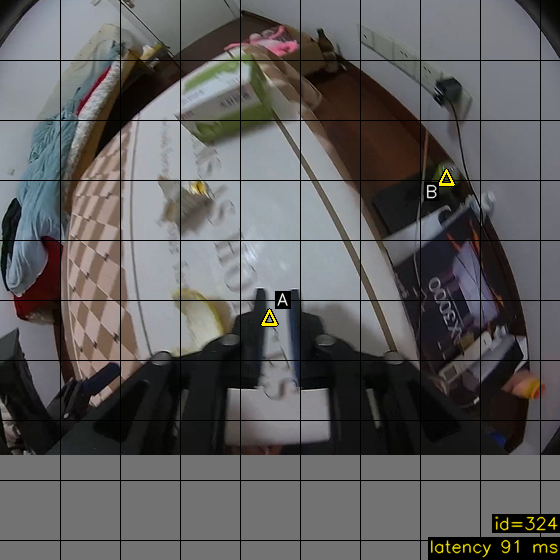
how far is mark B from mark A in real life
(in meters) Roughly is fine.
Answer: 0.58
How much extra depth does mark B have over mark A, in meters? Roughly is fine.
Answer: 0.30
